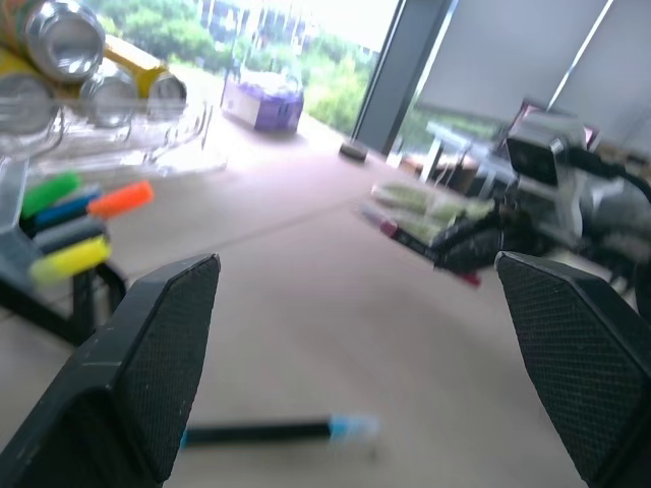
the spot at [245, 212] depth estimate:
0.427 metres
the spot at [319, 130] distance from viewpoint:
0.800 metres
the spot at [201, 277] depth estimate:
0.089 metres
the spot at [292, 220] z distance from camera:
0.444 metres
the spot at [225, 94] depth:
0.680 metres
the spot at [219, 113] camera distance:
0.694 metres
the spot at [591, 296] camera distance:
0.070 metres
